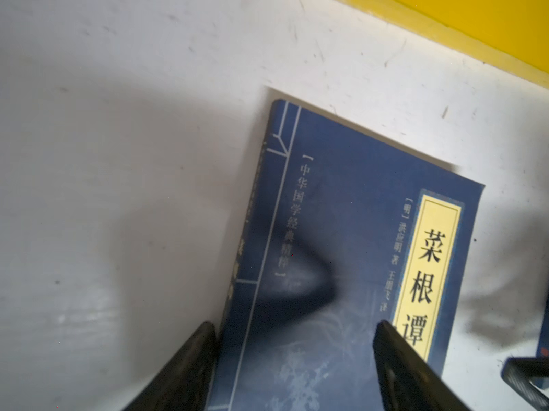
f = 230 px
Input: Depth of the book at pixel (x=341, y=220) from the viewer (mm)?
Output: Maybe 103 mm.
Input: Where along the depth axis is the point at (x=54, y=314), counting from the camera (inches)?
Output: Around 3.3 in.
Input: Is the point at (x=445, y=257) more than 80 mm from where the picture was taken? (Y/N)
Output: Y.
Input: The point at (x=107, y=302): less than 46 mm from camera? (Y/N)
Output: N.
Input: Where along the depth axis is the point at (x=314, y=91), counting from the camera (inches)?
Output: Roughly 3.9 in from the viewpoint.
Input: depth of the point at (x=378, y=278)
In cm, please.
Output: 11.2 cm, roughly.
